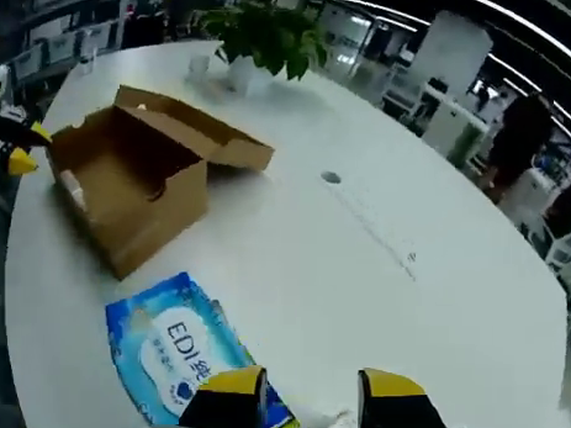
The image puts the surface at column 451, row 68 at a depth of three hundred eighty-four centimetres.
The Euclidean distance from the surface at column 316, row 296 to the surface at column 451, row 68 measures five hundred sixty-nine centimetres.
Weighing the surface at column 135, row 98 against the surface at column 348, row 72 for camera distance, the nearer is the surface at column 135, row 98.
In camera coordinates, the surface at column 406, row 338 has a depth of twenty-eight centimetres.
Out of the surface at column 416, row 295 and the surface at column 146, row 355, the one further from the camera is the surface at column 416, row 295.
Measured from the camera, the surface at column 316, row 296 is thirty centimetres away.
